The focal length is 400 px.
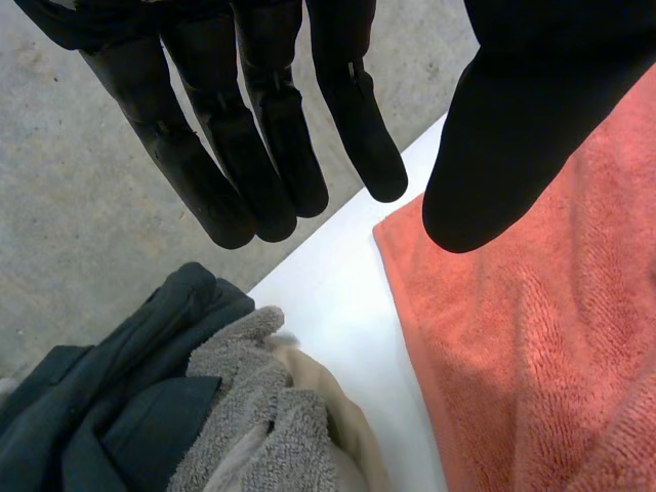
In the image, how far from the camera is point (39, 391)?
1.172ft

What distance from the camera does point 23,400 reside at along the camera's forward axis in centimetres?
35.0

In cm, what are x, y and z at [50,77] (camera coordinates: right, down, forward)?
(-33.9, -21.0, 48.6)

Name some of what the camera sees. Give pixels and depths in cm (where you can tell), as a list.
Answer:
- dark green garment (113, 400): 23.4 cm
- orange towel (534, 349)
- grey-beige terry cloth (256, 411): 23.0 cm

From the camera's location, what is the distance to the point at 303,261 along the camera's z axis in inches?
20.73

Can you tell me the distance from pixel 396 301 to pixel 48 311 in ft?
1.540

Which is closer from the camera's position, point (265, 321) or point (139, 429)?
point (139, 429)

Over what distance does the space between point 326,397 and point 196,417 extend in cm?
7.7

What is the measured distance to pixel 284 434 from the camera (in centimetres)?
20.2

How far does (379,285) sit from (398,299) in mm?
39

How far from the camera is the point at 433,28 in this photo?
2.148 feet

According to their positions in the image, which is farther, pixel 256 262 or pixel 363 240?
pixel 256 262

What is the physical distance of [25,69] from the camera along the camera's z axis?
47.6 centimetres

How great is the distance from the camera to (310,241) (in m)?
0.563

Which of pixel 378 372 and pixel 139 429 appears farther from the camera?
pixel 378 372

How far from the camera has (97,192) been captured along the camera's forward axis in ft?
1.726

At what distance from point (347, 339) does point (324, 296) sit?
0.084 meters

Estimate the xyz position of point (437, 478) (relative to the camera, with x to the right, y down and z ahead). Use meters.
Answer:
(0.062, 0.130, 0.227)
